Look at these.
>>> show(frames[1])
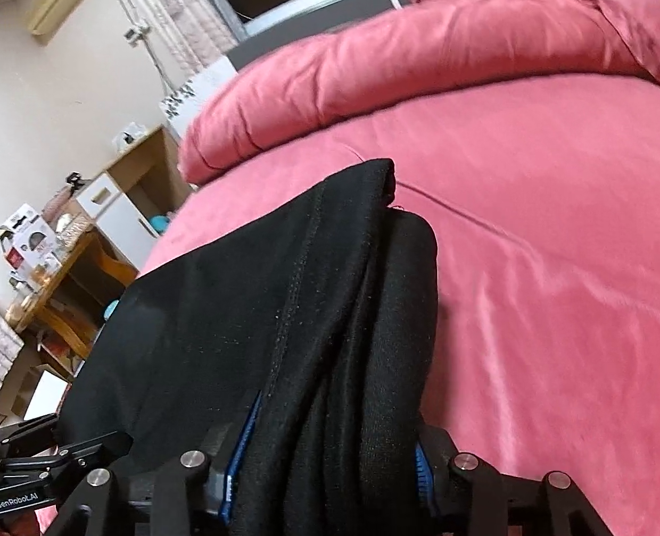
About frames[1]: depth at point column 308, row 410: 77mm
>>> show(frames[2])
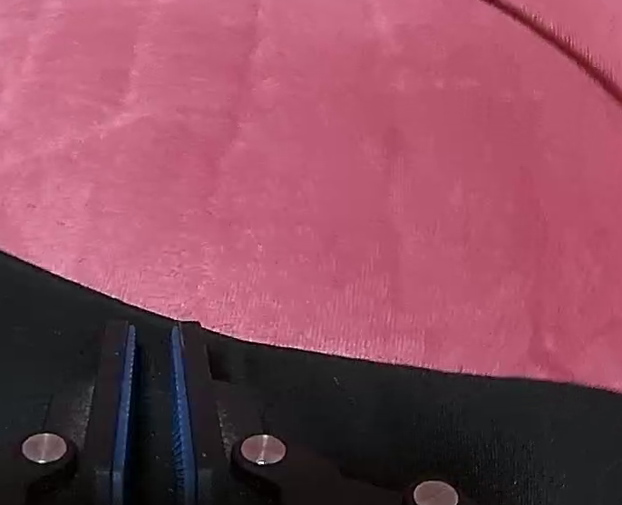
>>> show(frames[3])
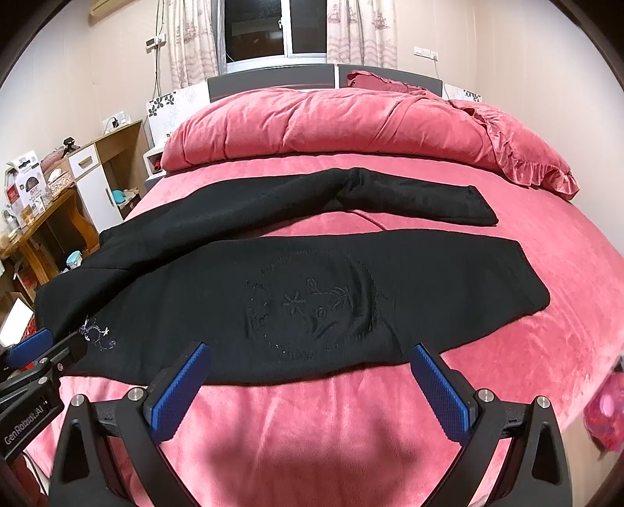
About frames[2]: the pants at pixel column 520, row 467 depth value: 122mm
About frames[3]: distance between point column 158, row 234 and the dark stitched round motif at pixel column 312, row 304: 242mm
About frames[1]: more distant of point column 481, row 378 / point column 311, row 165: point column 311, row 165
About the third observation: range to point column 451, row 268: 273mm
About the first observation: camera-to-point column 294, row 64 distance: 611mm
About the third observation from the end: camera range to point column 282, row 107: 623mm
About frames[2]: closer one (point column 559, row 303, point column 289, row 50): point column 559, row 303
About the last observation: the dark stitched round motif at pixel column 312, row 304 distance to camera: 253mm
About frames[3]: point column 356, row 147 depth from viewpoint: 619mm
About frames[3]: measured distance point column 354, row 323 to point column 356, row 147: 572mm
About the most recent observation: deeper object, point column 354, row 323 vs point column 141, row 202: point column 141, row 202
